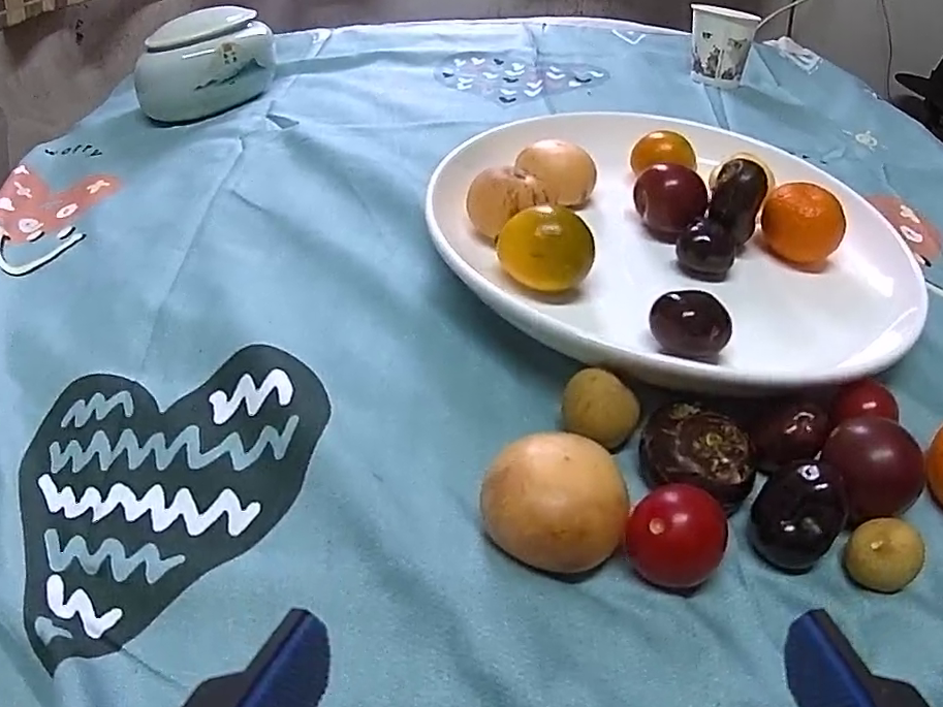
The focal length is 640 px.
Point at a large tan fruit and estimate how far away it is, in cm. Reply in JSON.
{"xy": [555, 502], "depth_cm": 18.0}
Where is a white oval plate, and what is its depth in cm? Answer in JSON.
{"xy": [814, 300], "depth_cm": 30.1}
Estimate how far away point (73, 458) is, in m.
0.203
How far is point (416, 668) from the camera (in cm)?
16.9
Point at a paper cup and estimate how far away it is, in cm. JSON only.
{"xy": [723, 43], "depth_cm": 53.1}
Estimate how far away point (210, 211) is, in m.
0.327
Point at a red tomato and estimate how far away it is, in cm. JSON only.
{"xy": [676, 537], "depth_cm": 18.0}
